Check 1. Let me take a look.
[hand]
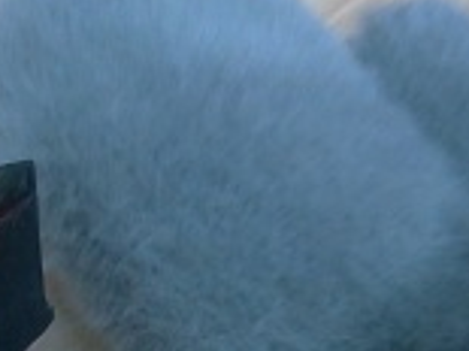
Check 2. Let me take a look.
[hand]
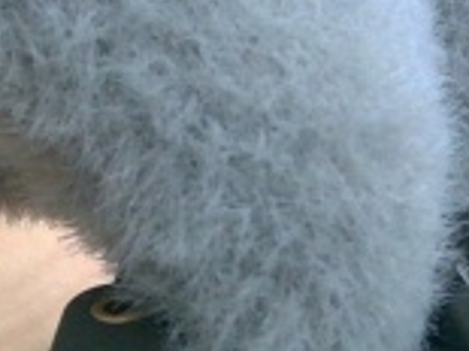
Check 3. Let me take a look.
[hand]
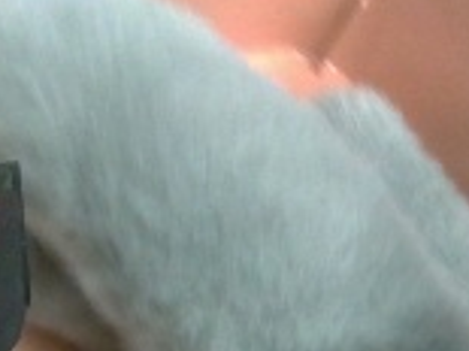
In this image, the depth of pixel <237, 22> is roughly 21.0 centimeters.
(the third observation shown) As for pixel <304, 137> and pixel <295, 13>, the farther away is pixel <295, 13>.
